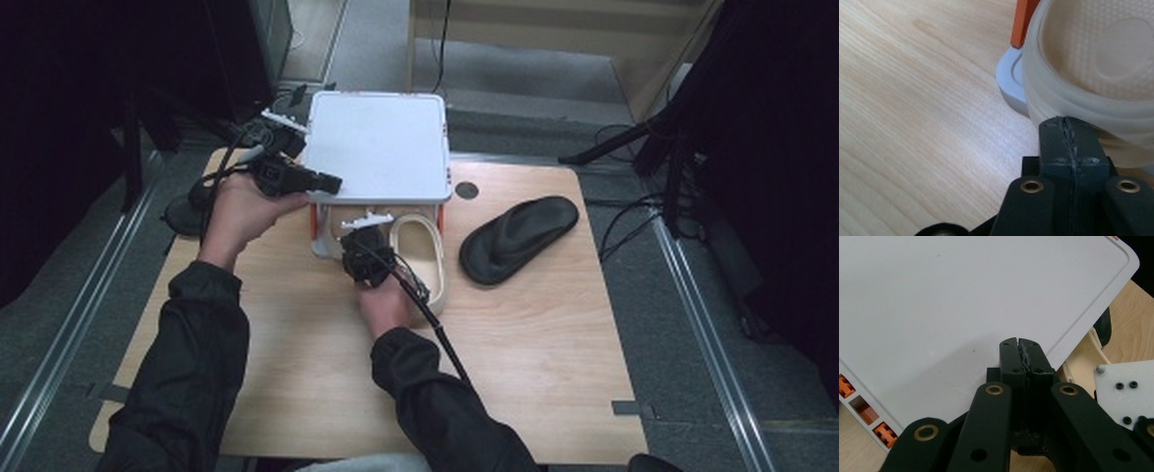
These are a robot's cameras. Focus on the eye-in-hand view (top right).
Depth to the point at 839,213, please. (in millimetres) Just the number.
167
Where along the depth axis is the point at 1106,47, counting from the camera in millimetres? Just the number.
109
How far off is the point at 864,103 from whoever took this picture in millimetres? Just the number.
202
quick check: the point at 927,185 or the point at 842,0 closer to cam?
point at 927,185
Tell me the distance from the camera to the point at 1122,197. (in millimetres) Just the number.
63
